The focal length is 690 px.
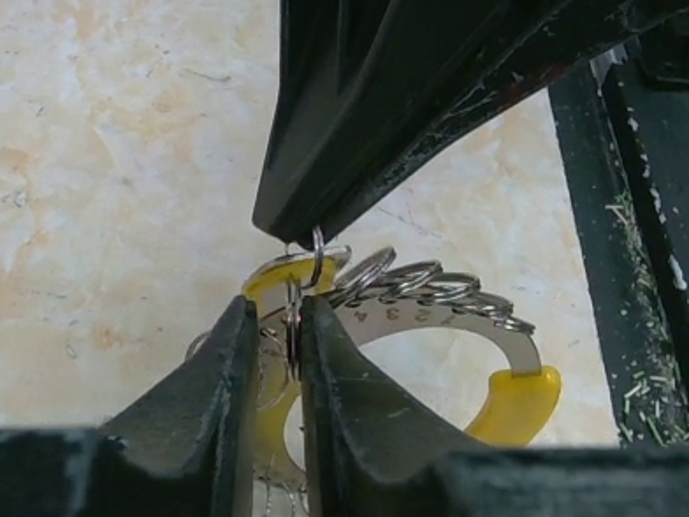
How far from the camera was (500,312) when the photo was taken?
16.5cm

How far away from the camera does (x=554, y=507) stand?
3.4 centimetres

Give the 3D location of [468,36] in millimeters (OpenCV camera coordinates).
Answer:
(18, -32, 101)

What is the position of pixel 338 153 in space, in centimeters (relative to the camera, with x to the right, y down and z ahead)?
(-0.1, -1.8, 11.9)

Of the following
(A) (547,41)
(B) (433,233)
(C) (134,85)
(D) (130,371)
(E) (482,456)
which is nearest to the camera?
(E) (482,456)

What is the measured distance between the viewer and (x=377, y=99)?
4.32 inches

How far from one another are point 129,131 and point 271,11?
125mm

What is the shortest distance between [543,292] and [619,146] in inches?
4.92

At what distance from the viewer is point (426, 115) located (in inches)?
4.49

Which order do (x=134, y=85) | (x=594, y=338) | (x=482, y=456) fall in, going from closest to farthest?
(x=482, y=456) → (x=594, y=338) → (x=134, y=85)

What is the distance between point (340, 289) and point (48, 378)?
165 millimetres

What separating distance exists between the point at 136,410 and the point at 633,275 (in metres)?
0.310

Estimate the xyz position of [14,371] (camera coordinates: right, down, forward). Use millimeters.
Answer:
(-131, 45, 263)

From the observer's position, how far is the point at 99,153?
0.328m

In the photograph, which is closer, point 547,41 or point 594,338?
point 547,41

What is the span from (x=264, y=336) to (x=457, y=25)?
0.085 meters

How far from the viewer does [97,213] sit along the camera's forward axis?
31.0 cm

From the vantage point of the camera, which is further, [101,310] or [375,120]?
[101,310]

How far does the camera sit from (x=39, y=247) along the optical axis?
29.5 cm

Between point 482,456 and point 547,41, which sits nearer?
point 482,456

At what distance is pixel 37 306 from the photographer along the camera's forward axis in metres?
0.279

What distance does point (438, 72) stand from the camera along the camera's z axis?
10.6cm

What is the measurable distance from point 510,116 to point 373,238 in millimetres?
115
